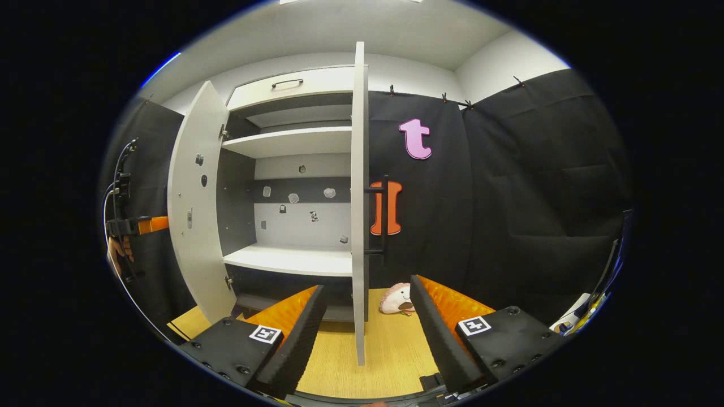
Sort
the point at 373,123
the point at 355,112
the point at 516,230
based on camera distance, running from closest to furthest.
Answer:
the point at 355,112 < the point at 516,230 < the point at 373,123

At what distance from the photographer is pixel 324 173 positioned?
308mm

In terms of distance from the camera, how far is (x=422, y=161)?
0.392m

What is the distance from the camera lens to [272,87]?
177 millimetres

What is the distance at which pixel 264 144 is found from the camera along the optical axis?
0.702ft

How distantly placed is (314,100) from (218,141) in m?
0.151

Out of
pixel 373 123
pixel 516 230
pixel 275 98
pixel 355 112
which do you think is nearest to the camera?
pixel 355 112

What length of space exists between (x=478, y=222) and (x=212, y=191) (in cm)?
51.6

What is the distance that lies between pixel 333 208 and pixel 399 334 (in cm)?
27.4

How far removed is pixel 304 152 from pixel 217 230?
0.660ft

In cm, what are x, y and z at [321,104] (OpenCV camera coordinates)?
(-6.0, -17.0, 21.7)

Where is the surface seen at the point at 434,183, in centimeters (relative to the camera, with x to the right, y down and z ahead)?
(16.5, -6.3, 39.2)

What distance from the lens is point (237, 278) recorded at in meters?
0.220

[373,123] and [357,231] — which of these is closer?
[357,231]

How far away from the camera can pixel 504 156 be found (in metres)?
0.287

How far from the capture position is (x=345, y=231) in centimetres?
31.6

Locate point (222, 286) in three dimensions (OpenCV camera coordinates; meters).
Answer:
(-0.203, 0.129, 0.178)

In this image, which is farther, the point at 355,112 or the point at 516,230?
the point at 516,230

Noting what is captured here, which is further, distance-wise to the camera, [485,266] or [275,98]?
[485,266]

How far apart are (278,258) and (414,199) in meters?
0.308

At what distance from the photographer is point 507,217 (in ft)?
0.953

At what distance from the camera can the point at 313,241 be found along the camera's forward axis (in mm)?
316

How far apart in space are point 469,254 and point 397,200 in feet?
0.809
